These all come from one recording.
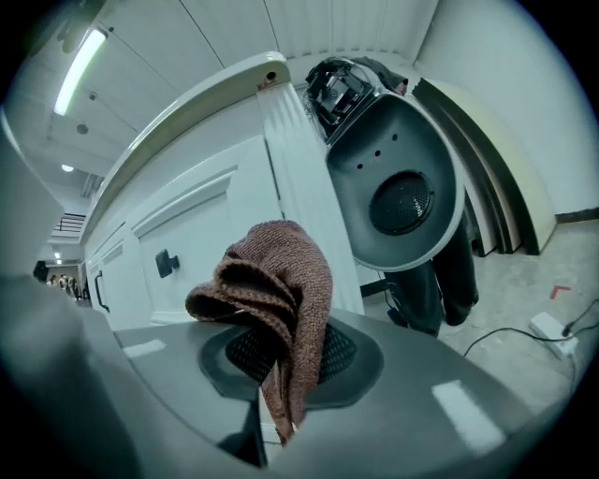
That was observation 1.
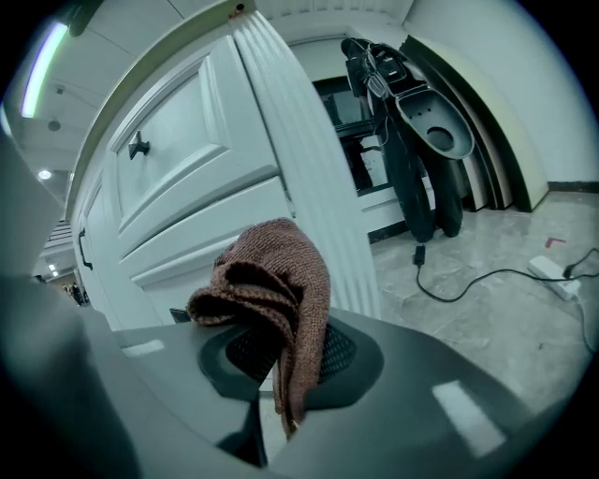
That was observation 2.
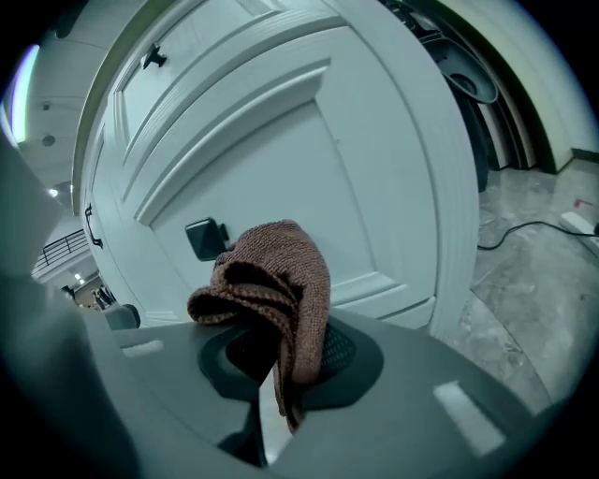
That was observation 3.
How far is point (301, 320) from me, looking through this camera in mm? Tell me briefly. Estimated at 76 mm.
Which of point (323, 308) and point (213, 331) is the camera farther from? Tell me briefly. Probably point (323, 308).
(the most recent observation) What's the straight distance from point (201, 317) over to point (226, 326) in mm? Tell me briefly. roughly 14 mm
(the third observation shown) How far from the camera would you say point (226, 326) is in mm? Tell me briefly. 64 mm, roughly.
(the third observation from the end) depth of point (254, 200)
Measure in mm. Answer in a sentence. The camera is 132 mm from point (254, 200).
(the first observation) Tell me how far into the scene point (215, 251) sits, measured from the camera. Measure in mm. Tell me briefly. Approximately 139 mm.
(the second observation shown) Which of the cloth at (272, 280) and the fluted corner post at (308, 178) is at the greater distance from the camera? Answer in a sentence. The fluted corner post is farther.
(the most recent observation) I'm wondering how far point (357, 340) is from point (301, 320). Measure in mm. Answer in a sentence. That's roughly 34 mm.
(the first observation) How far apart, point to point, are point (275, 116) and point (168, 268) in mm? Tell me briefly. Looks like 218 mm.
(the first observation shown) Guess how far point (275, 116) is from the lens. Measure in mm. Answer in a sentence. It's roughly 137 mm from the lens.
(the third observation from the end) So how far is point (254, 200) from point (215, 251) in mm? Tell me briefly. About 69 mm, straight-line.
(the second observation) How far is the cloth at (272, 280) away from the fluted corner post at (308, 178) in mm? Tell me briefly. Close to 75 mm.
